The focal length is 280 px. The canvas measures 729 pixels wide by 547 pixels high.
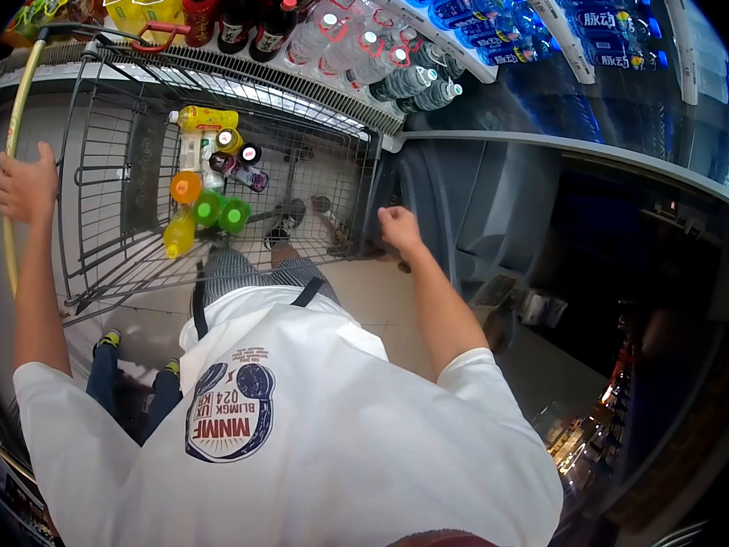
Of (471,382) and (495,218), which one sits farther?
(495,218)

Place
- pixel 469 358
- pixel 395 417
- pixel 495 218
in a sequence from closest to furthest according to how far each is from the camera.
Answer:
pixel 395 417 < pixel 469 358 < pixel 495 218

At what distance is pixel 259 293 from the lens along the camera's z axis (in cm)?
46.7

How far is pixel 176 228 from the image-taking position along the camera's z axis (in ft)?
1.850

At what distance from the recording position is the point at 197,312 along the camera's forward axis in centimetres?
43.5

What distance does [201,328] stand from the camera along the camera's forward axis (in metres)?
0.410

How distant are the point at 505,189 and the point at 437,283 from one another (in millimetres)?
423

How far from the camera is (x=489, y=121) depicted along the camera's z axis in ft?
2.257

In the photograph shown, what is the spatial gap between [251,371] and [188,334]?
0.265 meters

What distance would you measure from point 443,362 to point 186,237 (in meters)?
0.634

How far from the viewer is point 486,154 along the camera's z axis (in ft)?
2.365

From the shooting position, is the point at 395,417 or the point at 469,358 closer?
the point at 395,417

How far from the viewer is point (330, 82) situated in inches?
28.86

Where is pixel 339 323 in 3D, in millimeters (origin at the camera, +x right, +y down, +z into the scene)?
(-38, 77, 426)

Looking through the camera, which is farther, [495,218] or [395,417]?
[495,218]

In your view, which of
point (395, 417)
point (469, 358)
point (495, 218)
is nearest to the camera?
point (395, 417)

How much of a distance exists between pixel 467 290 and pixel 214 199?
28.71 inches

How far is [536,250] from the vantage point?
2.743ft

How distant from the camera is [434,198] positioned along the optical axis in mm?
836

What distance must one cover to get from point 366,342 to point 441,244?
46.6cm

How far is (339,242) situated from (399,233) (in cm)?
81.8

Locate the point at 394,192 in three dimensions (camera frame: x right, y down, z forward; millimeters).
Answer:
(107, -293, 975)

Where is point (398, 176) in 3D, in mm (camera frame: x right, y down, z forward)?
(123, -351, 969)
